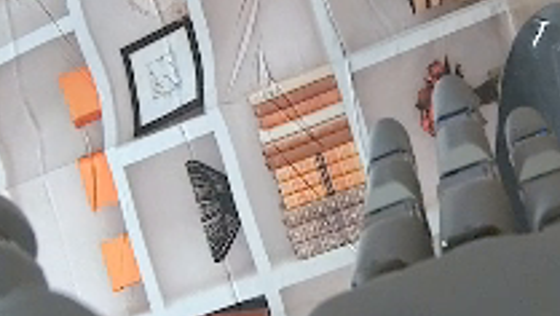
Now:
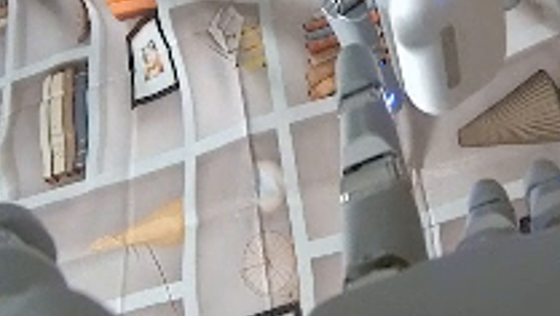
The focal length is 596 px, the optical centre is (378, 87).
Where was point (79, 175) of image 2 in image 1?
out of view
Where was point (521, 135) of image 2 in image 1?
out of view
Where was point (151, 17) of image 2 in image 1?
out of view
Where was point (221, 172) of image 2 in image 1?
out of view
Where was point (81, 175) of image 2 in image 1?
out of view
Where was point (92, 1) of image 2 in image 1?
out of view
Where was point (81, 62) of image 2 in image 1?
out of view
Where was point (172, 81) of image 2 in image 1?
out of view
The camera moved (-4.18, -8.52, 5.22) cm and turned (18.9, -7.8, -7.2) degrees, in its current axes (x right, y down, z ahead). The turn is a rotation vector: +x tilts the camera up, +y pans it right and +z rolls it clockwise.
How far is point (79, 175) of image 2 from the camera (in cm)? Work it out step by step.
Same point in image 1: out of view, so can't triangulate
Depth ~ 82.7 cm
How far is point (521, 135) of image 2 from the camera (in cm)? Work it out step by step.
Same point in image 1: out of view, so can't triangulate
Depth ~ 65.7 cm
